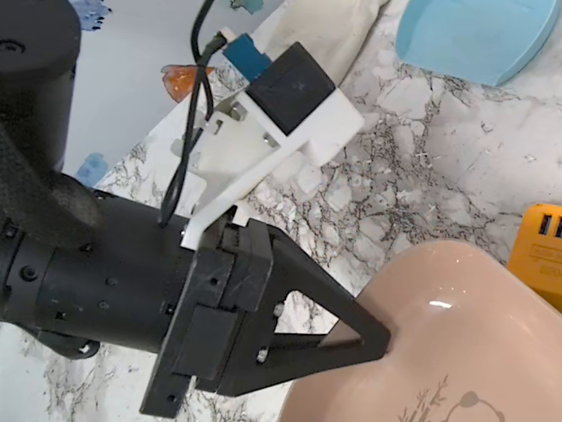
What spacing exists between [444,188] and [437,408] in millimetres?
163

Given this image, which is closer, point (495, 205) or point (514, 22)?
point (495, 205)

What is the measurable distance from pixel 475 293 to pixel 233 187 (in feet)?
0.381

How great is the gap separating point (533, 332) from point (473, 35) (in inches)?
10.92

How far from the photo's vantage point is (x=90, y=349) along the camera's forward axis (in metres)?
0.230

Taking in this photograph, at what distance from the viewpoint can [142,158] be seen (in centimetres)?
63.9

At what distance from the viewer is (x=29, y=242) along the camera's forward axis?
0.213 metres

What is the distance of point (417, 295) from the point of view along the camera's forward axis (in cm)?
25.2

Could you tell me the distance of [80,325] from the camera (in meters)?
0.218

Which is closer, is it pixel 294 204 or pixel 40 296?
pixel 40 296

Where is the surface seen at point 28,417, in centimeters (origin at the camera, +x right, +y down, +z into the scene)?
(-19.4, 16.0, 53.1)

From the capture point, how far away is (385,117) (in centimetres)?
43.4

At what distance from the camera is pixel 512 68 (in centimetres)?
35.8

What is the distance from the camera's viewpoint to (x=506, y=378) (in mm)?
222

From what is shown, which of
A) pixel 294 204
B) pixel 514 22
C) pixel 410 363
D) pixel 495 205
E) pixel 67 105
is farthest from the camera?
pixel 294 204

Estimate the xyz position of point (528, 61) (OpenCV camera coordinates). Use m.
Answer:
(0.185, -0.108, 0.362)

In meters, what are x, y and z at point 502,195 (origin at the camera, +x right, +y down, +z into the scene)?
(0.147, -0.010, 0.326)

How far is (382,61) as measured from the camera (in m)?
0.472

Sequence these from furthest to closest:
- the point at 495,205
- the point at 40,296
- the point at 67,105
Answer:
the point at 495,205 → the point at 40,296 → the point at 67,105

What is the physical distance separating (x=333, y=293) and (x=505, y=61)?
24.7cm

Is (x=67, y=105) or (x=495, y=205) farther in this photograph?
(x=495, y=205)

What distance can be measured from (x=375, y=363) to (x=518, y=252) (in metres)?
0.096
